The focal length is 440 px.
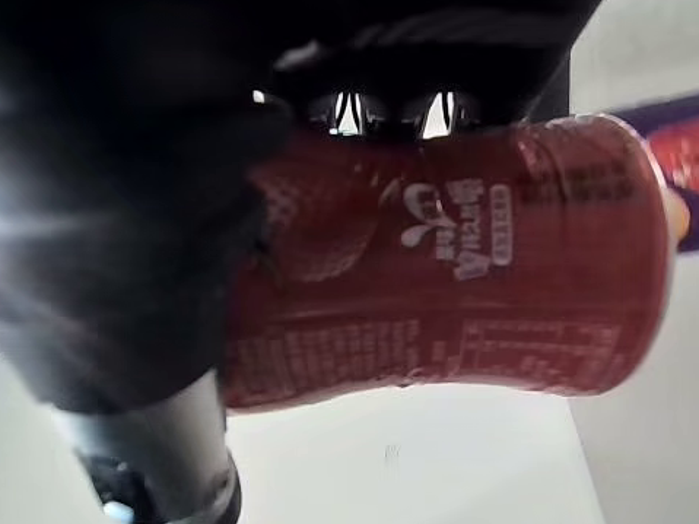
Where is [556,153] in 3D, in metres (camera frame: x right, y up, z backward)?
(0.038, 0.020, -0.087)

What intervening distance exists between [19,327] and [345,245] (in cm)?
5.1

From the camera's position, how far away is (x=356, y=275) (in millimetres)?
80

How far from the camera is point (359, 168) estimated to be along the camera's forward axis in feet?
0.274

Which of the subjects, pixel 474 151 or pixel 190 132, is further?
pixel 474 151

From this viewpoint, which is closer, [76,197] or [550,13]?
[76,197]

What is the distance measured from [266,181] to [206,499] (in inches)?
2.37

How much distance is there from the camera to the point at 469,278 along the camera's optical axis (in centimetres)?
8.3

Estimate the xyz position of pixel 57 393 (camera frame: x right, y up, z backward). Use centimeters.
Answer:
(-4.4, -2.0, -6.2)

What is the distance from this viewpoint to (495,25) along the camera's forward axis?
0.240ft

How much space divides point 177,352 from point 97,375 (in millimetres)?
12

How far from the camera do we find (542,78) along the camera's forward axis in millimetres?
89

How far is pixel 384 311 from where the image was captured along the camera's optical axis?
0.271ft

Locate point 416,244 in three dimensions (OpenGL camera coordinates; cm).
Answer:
(1.2, 0.3, -8.2)

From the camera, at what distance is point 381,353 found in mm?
86

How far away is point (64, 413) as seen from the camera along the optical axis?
0.212 feet

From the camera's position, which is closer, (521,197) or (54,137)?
(54,137)

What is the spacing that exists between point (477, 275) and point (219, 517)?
6.9 cm

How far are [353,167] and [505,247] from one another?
0.102ft

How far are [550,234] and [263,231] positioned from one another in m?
0.051

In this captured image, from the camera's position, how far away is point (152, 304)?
0.193 ft
